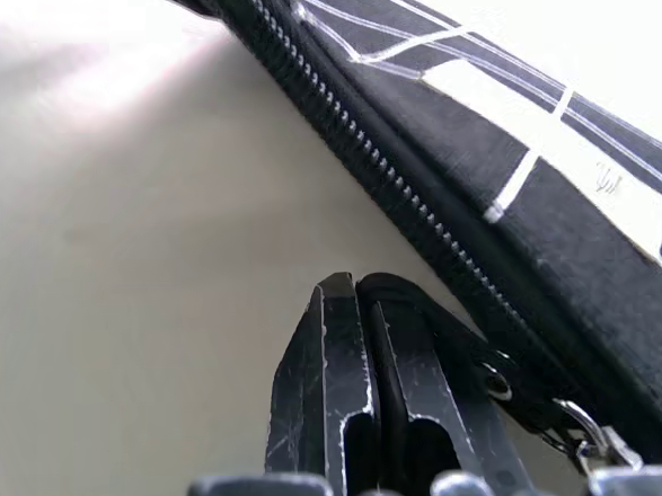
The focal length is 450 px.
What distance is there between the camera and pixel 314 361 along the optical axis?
2.59 inches

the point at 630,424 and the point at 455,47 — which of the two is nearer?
the point at 630,424

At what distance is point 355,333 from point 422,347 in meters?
0.010

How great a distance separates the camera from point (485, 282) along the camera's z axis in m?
0.072

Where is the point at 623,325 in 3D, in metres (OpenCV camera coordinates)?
(0.043, 0.011, 0.066)

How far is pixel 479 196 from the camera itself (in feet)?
0.234

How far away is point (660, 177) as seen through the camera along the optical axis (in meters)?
0.099

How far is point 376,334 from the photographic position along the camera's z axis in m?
0.073

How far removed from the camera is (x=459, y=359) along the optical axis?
0.069 metres

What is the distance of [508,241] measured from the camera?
0.069 m

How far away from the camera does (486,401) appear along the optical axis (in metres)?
0.063

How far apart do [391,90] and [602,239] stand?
45 millimetres

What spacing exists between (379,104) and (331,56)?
0.045 ft

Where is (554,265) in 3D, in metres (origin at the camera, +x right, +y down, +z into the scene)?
(0.034, 0.003, 0.069)

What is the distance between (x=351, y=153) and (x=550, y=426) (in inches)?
2.23

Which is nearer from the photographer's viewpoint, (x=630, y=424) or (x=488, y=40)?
(x=630, y=424)

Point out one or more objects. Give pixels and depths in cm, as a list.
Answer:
- zipper teeth [355,126]: 7.9 cm
- black zipper pull strap [439,343]: 7.4 cm
